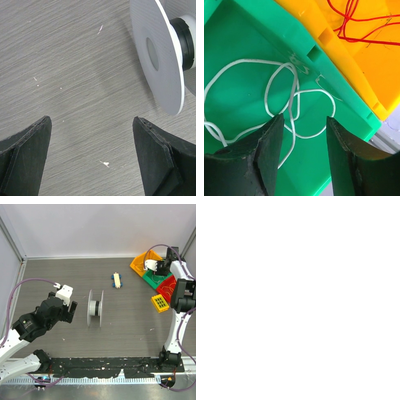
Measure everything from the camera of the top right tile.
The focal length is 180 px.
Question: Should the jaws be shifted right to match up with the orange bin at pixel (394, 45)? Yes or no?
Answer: Yes.

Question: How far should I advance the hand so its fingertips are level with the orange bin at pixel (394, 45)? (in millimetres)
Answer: 69

